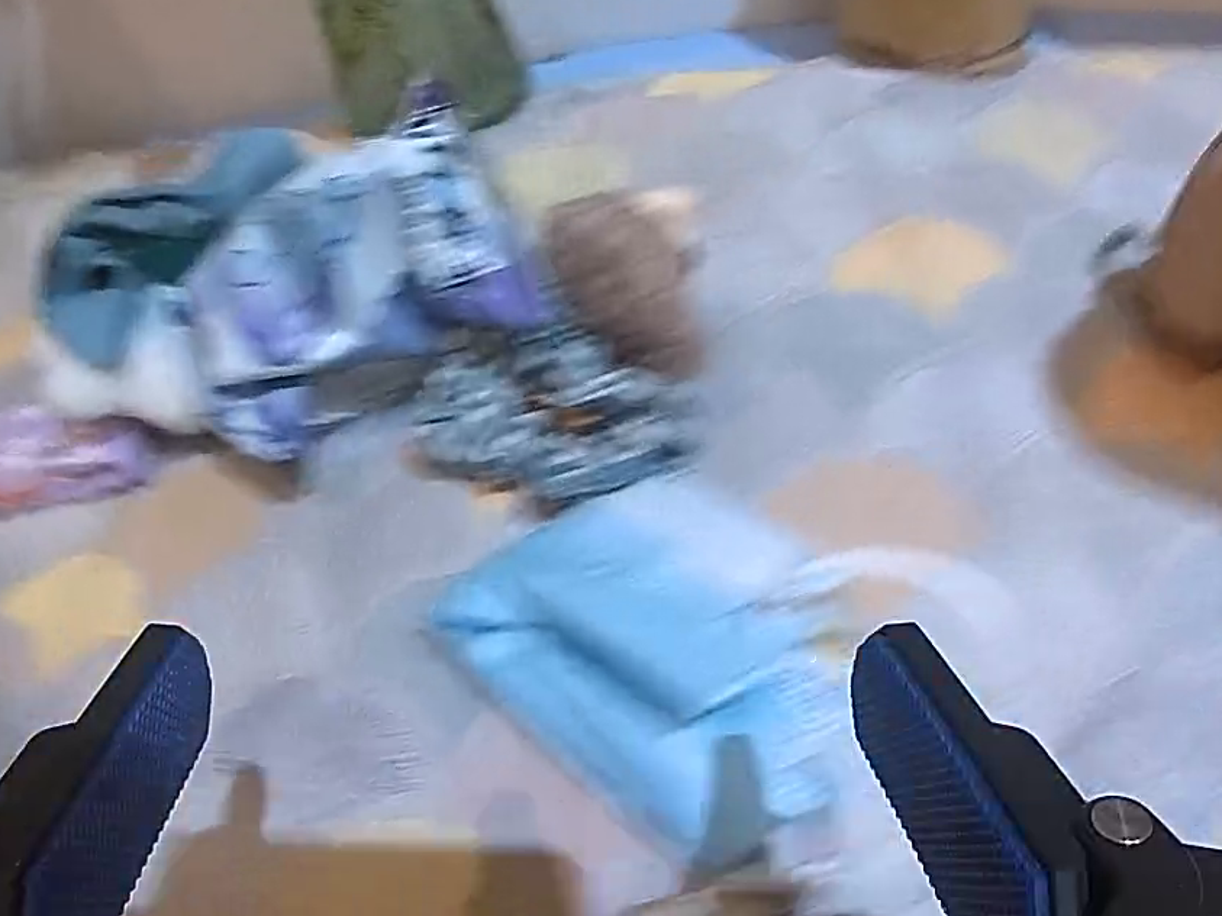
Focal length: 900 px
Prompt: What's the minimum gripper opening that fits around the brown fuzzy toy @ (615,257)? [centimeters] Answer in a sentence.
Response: A grasp on the brown fuzzy toy @ (615,257) requires a jaw opening of about 3.1 centimeters.

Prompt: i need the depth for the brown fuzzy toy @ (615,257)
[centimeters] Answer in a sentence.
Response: The brown fuzzy toy @ (615,257) is at a depth of 22.5 centimeters.

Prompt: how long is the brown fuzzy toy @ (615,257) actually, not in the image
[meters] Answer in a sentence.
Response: The longest side of the brown fuzzy toy @ (615,257) is approximately 0.046 meters.

